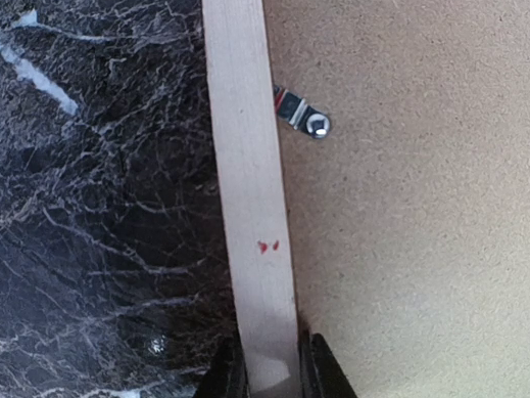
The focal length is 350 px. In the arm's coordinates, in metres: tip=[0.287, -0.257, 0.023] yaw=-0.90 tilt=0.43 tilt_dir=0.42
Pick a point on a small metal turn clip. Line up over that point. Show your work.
Small metal turn clip: pixel (302, 117)
Spot straight below the gripper: (273, 350)
Gap right in the image ~ 0.010 m
Gap up in the image ~ 0.067 m
Image right, in the arm's axes = (cos(yaw), sin(yaw)) = (cos(-0.90), sin(-0.90)) = (0.622, -0.783)
Image up, in the arm's axes = (-sin(yaw), cos(yaw)) = (0.783, 0.622)
Move = gap right * image right + gap up * image up = 0.010 * (0.622, -0.783) + 0.067 * (0.783, 0.622) = (0.059, 0.034) m
New position = tip + move = (0.287, -0.257) + (0.059, 0.034) = (0.346, -0.223) m
Length of the move = sqrt(0.059**2 + 0.034**2) = 0.068 m
Already lined up (within 0.02 m)? 0.068 >= 0.02, so no
